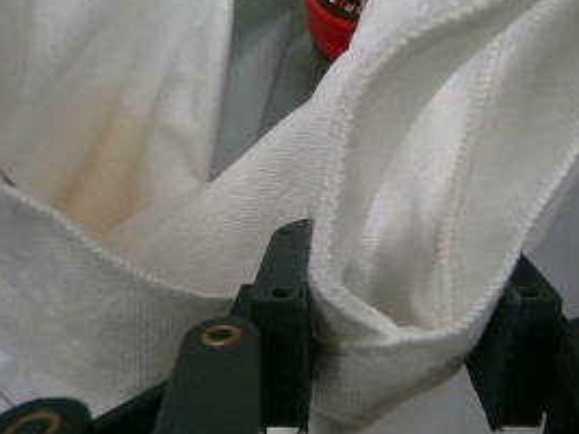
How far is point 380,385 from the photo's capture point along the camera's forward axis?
8.5 cm

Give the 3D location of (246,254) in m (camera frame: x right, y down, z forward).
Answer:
(-0.011, 0.010, 0.130)

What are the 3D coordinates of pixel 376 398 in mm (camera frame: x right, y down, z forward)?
(16, 34, 86)

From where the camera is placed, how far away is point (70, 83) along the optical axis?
0.578 feet

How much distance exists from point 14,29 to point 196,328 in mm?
116

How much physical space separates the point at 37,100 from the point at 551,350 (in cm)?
16.4

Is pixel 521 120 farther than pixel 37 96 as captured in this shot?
No

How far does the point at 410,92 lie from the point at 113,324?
0.076 meters

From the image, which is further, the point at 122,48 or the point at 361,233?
the point at 122,48

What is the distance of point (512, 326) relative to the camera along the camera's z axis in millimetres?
72

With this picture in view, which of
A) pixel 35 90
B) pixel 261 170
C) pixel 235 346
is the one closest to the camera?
pixel 235 346

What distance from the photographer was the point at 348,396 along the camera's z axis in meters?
0.086

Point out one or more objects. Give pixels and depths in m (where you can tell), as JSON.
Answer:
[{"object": "red cap", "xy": [337, 9], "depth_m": 0.164}, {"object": "white cloth bag", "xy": [202, 189]}]

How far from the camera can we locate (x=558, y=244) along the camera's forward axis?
18.0 centimetres

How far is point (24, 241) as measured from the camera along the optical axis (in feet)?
0.312

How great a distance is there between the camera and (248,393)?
5.9 centimetres

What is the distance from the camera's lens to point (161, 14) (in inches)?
7.37

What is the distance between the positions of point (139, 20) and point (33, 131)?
58 mm
